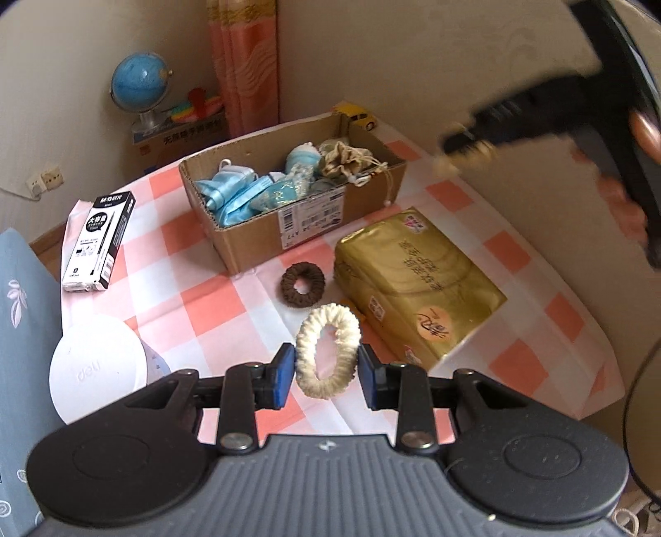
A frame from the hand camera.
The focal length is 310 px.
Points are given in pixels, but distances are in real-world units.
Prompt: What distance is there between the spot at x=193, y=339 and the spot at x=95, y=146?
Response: approximately 44 in

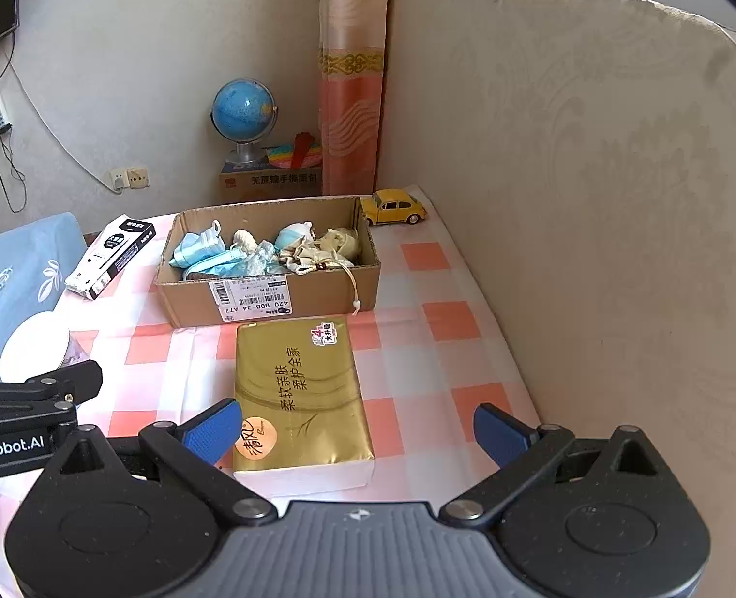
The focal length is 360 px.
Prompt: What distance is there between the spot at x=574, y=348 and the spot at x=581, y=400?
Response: approximately 2 in

